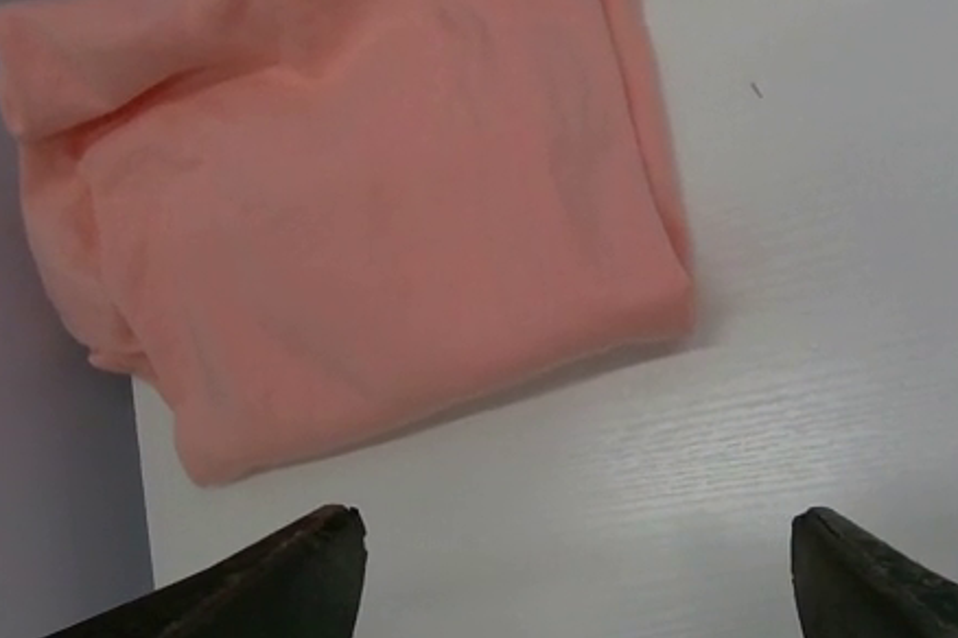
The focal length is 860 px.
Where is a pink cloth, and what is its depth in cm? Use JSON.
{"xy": [351, 182], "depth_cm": 29.3}
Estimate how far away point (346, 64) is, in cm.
30.4
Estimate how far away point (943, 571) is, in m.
0.269
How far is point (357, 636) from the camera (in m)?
0.325
